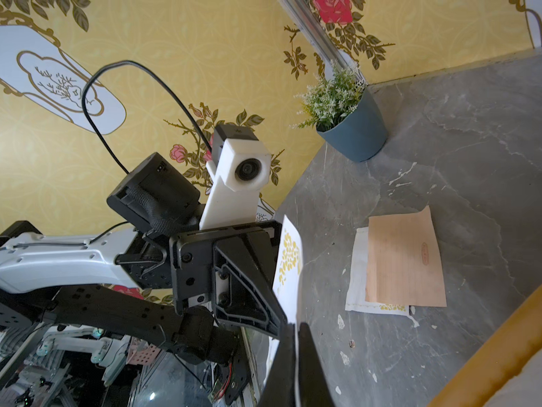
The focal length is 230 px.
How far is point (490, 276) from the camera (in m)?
0.265
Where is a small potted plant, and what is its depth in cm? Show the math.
Location: (339, 106)
Edge pixels: (308, 86), (387, 135)
Apparent size = √((387 − 308)² + (135 − 86)²) = 93 px
Real size ≈ 19.8 cm
Distance = focal length × real size ÷ apparent size = 230 × 19.8 ÷ 93 = 49.0 cm
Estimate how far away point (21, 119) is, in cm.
52.6
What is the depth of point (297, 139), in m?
0.769
